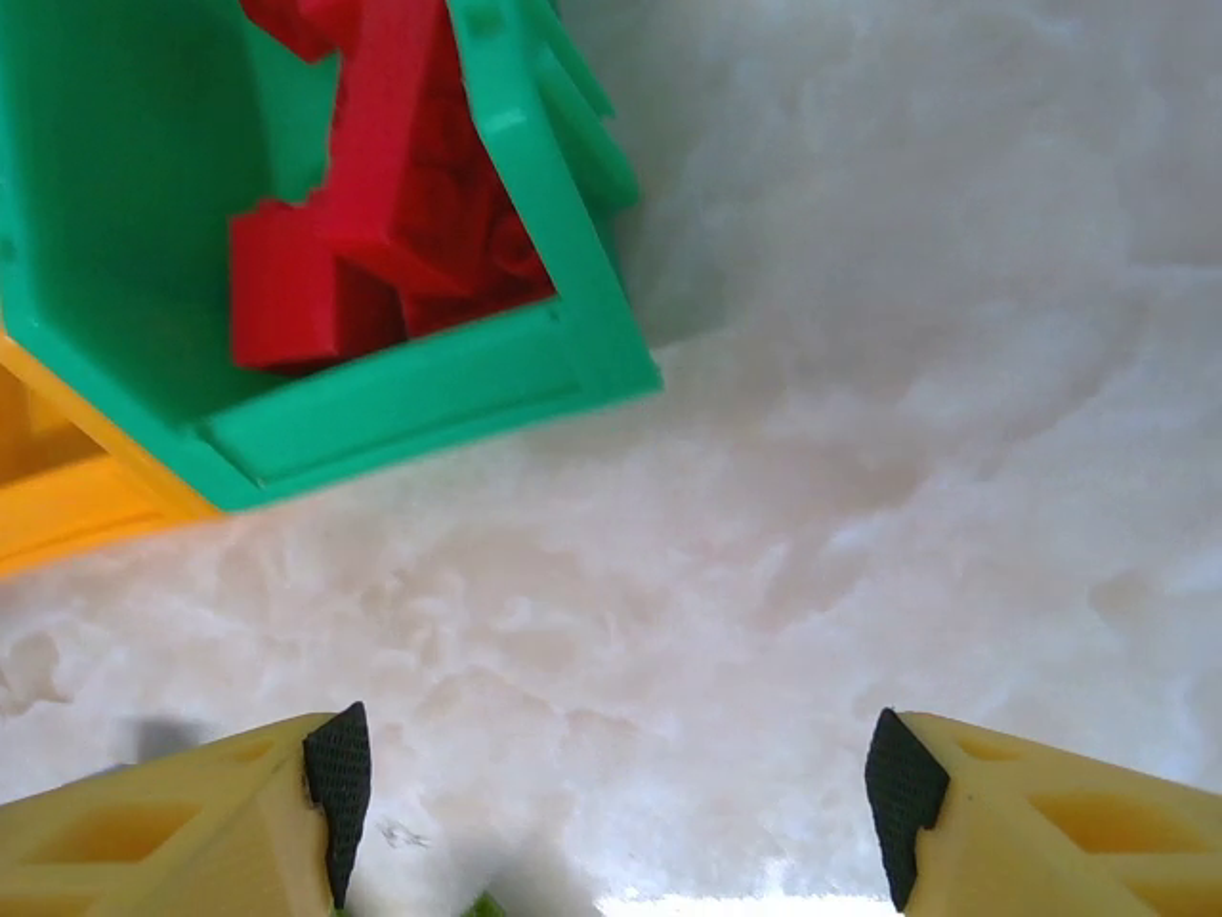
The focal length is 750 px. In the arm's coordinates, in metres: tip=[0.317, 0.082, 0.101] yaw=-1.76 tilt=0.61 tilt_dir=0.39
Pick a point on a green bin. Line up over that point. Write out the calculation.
Green bin: at (419, 402)
Spot straight below the gripper: (752, 631)
Offset right in the picture ≈ -0.063 m
Offset up in the picture ≈ 0.054 m
Picture right, in the arm's axes = (cos(yaw), sin(yaw)) = (cos(-1.76), sin(-1.76)) = (-0.188, -0.982)
Picture up, in the arm's axes = (-sin(yaw), cos(yaw)) = (0.982, -0.188)
Move = offset right · picture right + offset up · picture up = -0.063 · (-0.188, -0.982) + 0.054 · (0.982, -0.188) = (0.065, 0.052) m
Goal = tip + move = (0.317, 0.082) + (0.065, 0.052) = (0.382, 0.134) m
Distance to move = √(0.065² + 0.052²) = 0.083 m
Lined up already (within 0.02 m)? 0.083 ≥ 0.02, so no
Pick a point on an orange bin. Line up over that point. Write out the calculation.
Orange bin: at (79, 497)
Spot straight below the gripper: (752, 631)
Offset right in the picture ≈ -0.169 m
Offset up in the picture ≈ 0.034 m
Picture right, in the arm's axes = (cos(yaw), sin(yaw)) = (cos(-1.76), sin(-1.76)) = (-0.188, -0.982)
Picture up, in the arm's axes = (-sin(yaw), cos(yaw)) = (0.982, -0.188)
Move = offset right · picture right + offset up · picture up = -0.169 · (-0.188, -0.982) + 0.034 · (0.982, -0.188) = (0.065, 0.160) m
Goal = tip + move = (0.317, 0.082) + (0.065, 0.160) = (0.382, 0.242) m
Distance to move = √(0.065² + 0.160²) = 0.173 m
Lined up already (within 0.02 m)? 0.173 ≥ 0.02, so no
